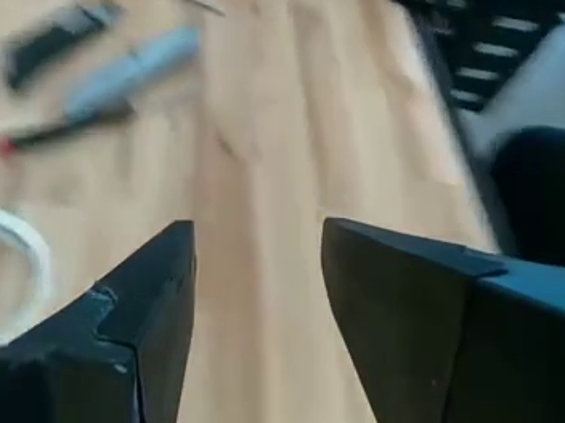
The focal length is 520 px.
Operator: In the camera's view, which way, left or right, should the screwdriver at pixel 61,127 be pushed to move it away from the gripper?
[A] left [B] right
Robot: [A]
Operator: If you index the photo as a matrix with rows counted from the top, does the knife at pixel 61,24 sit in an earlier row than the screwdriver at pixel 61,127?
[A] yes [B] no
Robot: [A]
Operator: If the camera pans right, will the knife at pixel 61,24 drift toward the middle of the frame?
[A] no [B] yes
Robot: [A]
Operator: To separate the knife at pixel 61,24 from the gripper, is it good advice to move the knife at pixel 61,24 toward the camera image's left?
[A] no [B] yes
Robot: [B]
